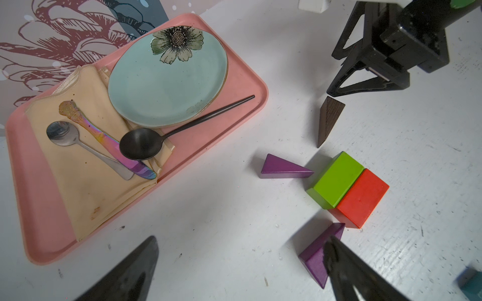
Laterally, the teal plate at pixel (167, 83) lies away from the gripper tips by 0.124 m left.
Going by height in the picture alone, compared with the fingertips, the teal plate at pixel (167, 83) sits higher.
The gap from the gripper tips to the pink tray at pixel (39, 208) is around 0.315 m.
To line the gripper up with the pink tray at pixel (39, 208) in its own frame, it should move 0.280 m left and 0.090 m down.
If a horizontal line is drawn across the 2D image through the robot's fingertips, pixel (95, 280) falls below it.
